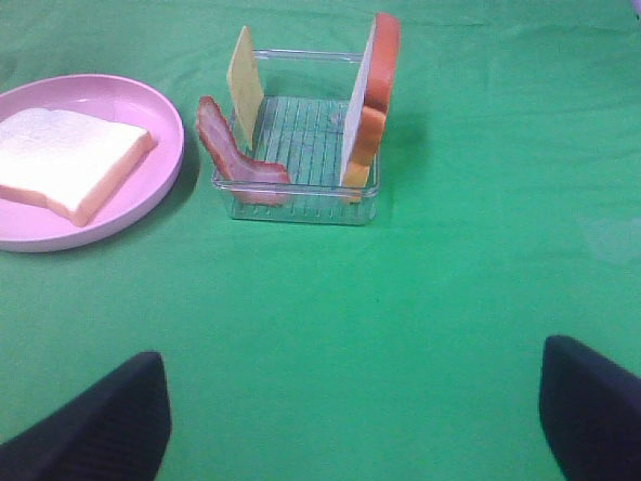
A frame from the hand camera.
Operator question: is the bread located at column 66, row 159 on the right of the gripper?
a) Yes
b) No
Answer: b
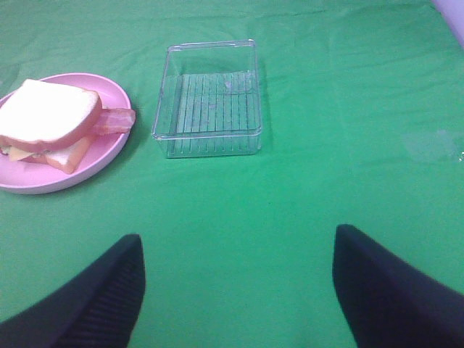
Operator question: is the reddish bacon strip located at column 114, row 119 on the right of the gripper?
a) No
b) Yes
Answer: a
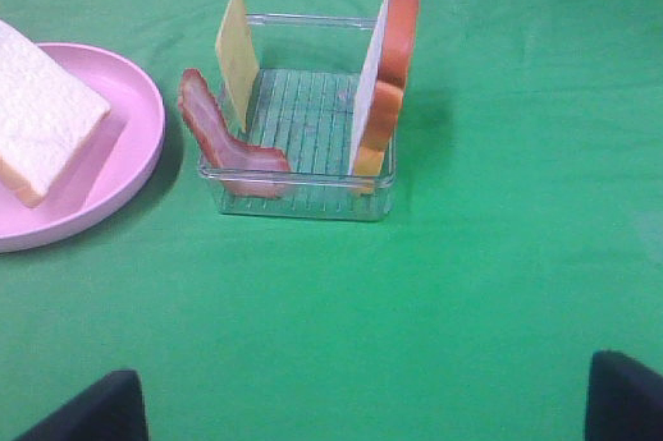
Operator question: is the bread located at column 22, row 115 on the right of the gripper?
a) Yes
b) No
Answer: b
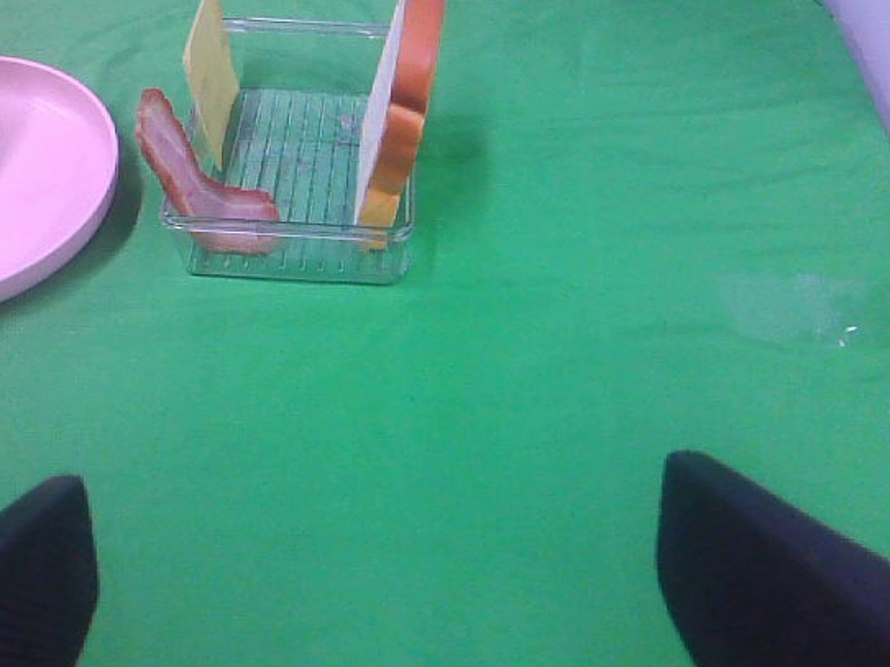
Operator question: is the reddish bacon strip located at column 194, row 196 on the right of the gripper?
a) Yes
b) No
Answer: b
